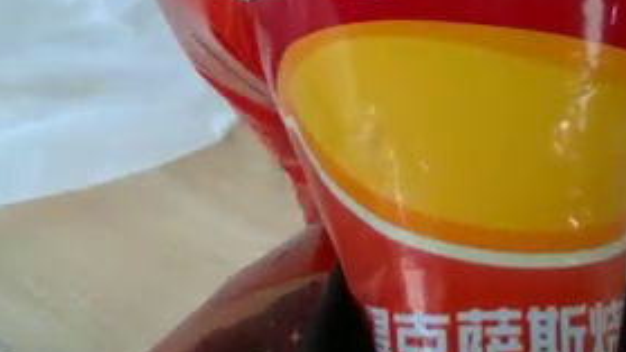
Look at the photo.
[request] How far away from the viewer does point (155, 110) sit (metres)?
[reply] 0.305 m.
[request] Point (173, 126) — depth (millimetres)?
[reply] 322 mm.
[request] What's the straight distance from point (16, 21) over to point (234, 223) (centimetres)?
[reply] 12.2 cm.
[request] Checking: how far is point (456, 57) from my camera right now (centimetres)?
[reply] 5.9 cm.
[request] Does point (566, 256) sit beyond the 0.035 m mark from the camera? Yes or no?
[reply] Yes.
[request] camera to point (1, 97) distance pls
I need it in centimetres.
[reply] 27.2 cm.
